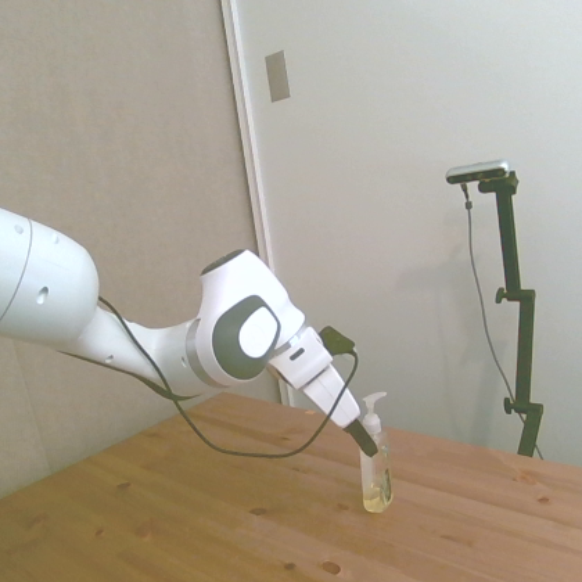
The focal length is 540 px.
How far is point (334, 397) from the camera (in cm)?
69.0
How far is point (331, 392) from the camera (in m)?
0.689
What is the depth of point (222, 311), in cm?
63.7
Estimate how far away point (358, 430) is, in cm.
76.0
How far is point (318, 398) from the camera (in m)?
0.686
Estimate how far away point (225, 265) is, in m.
0.671
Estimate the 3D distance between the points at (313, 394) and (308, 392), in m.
0.007
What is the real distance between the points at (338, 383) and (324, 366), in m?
0.027
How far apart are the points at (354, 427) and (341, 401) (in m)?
0.079
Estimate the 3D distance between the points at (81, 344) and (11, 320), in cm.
11.0
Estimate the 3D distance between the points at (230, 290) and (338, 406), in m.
0.201
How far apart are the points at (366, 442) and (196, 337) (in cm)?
29.8
